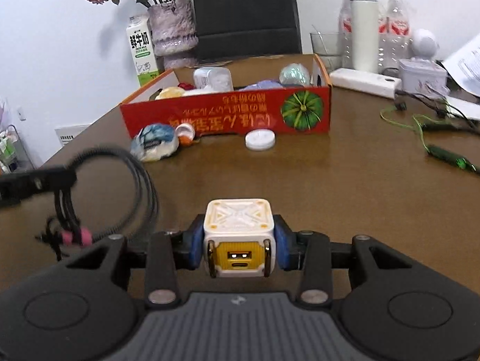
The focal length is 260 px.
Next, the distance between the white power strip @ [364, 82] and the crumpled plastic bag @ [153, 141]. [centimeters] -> 39.7
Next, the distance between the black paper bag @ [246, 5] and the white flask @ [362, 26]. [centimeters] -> 26.9
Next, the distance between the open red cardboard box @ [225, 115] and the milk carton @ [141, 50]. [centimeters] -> 47.7
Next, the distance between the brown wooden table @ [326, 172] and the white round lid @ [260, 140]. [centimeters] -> 10.2
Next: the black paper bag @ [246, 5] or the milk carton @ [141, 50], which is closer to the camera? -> black paper bag
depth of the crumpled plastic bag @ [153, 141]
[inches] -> 13.8
